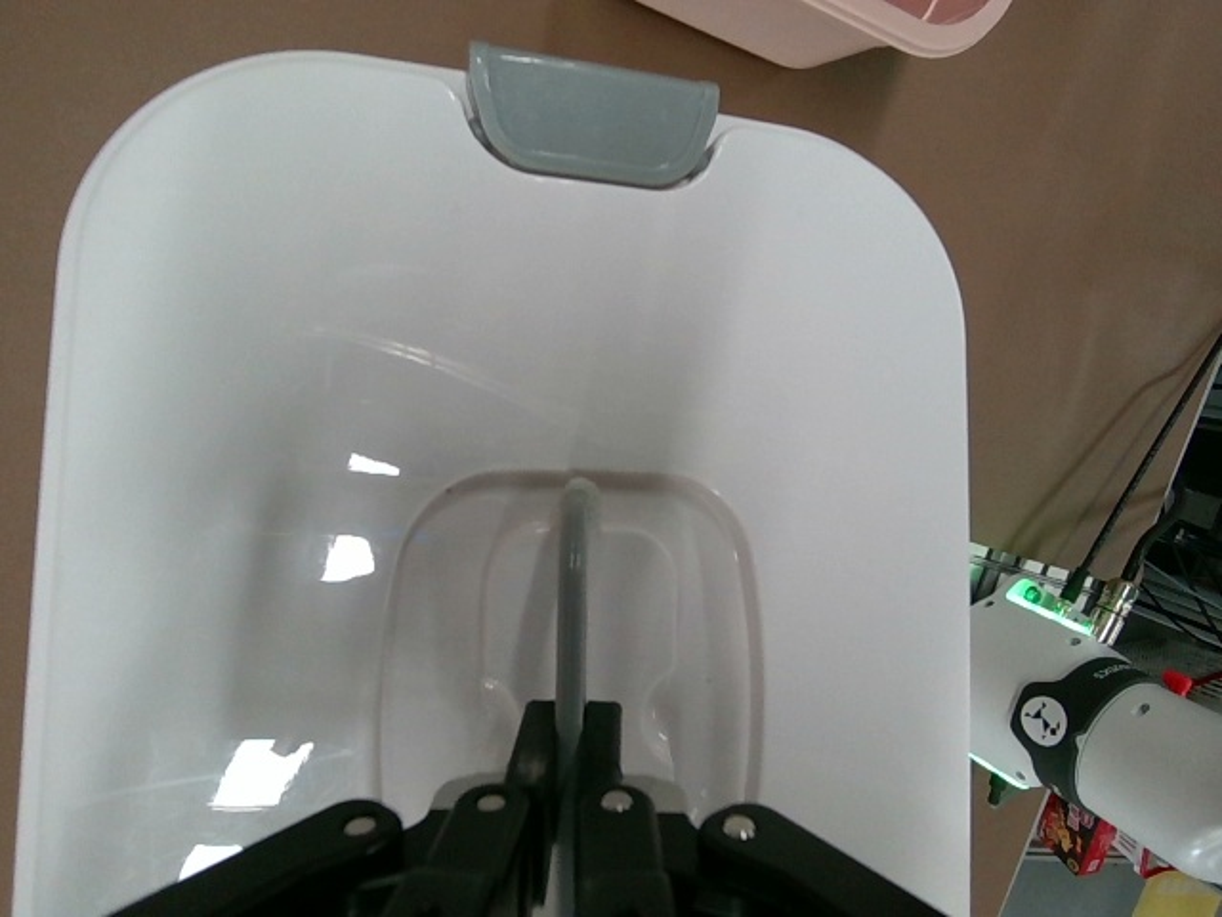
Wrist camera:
Q1. Actual length of the grey clip located at 558,115, please. Measure in cm. Format: JSON
A1. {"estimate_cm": 5.5}

Q2. How far does the camera sit from the grey clip located at 558,115? Measure in cm. Format: JSON
A2. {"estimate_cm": 16.8}

